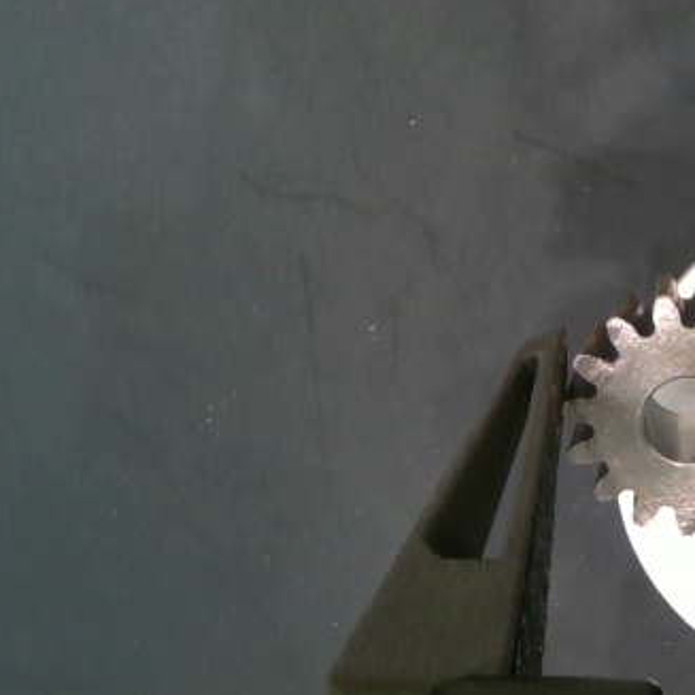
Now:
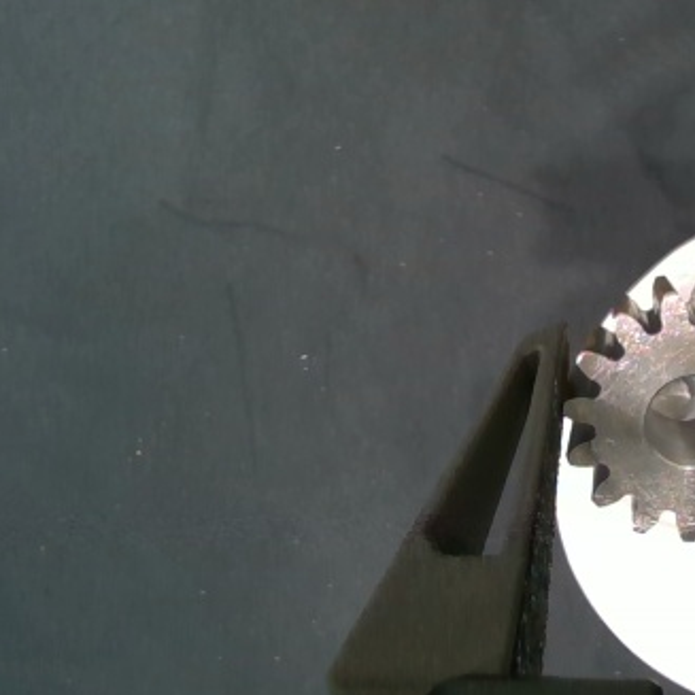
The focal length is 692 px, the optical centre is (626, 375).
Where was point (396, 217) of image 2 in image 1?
[467, 191]
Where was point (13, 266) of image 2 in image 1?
[96, 236]
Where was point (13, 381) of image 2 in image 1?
[92, 348]
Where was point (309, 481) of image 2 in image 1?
[373, 450]
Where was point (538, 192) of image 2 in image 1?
[606, 167]
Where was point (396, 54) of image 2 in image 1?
[472, 31]
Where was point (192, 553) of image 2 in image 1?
[257, 519]
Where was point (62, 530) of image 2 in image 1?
[134, 494]
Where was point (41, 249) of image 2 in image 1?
[123, 220]
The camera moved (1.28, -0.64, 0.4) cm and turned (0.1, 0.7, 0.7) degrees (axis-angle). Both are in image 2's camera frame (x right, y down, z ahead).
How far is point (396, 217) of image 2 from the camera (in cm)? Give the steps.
Match in image 1: (467, 191)
Lens distortion: small
With the camera's turn undone = (467, 191) rotated by (-0.1, -0.7, -0.7) degrees = (456, 194)
Parallax in x = 456 - 396 = 60 px
Pixels from centre = 456 - 626 = -170 px
Depth = (focal length · move right - pixels from centre · move ahead) / parallax = (692 · 1.28 - (-170) · 0.4) / 60 = (885.76 - (-68)) / 60 = 953.76 / 60 = 15.9 cm
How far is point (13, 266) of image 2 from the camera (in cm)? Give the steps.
Match in image 1: (96, 236)
Lens distortion: too large to triangulate
Depth ≈ 16.3 cm
